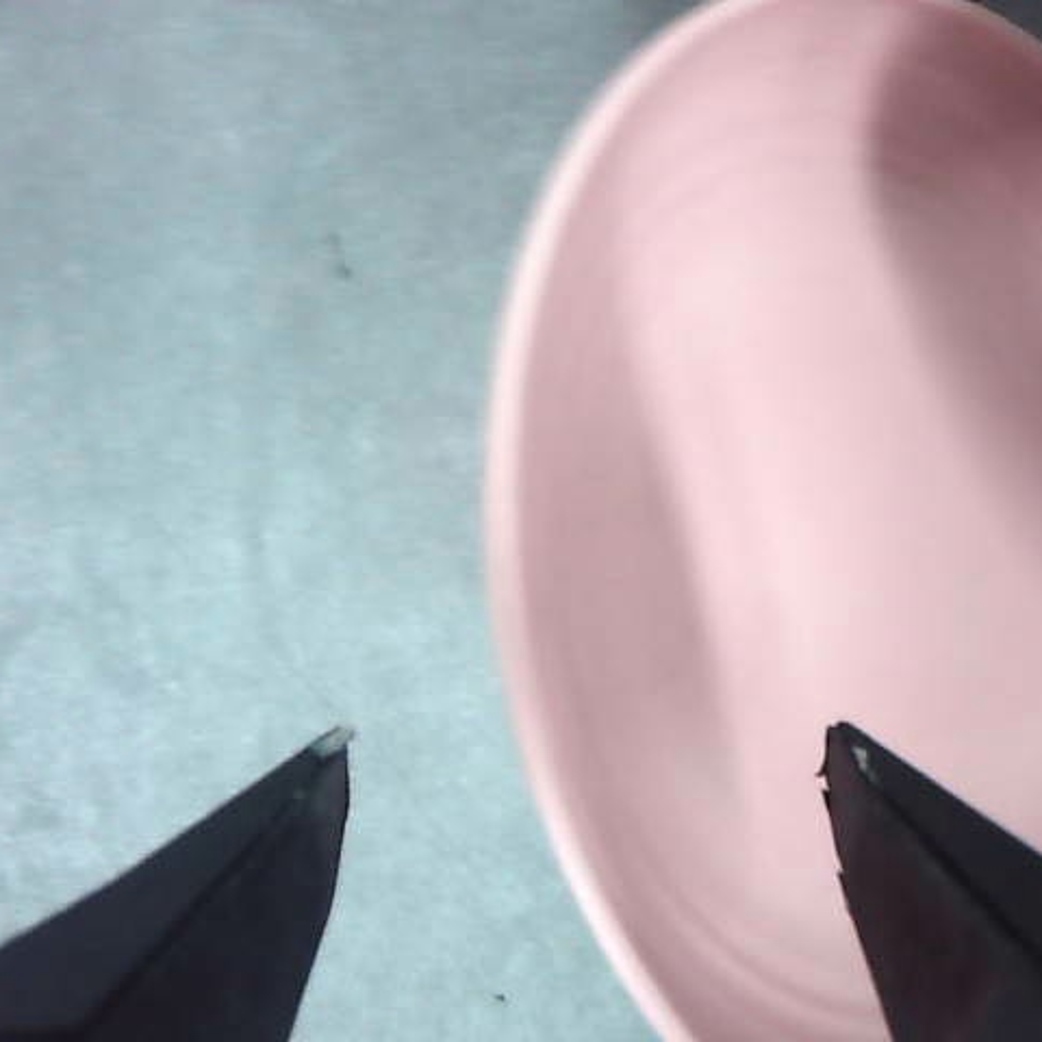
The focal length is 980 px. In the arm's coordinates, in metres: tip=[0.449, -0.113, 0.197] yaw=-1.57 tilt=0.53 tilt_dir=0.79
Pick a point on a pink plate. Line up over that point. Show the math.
Pink plate: at (878, 407)
Where the gripper would land: (784, 650)
Gap right in the image ≈ 0.020 m
Gap up in the image ≈ 0.057 m
Image right, in the arm's axes = (cos(yaw), sin(yaw)) = (cos(-1.57), sin(-1.57)) = (0.001, -1.000)
Image up, in the arm's axes = (-sin(yaw), cos(yaw)) = (1.000, 0.001)
Move = gap right × image right + gap up × image up = 0.020 × (0.001, -1.000) + 0.057 × (1.000, 0.001) = (0.057, -0.020) m
New position = tip + move = (0.449, -0.113) + (0.057, -0.020) = (0.506, -0.133) m
Length of the move = √(0.057² + (-0.020)²) = 0.060 m
Lined up before the move (within 0.02 m)? 0.060 ≥ 0.02, so no
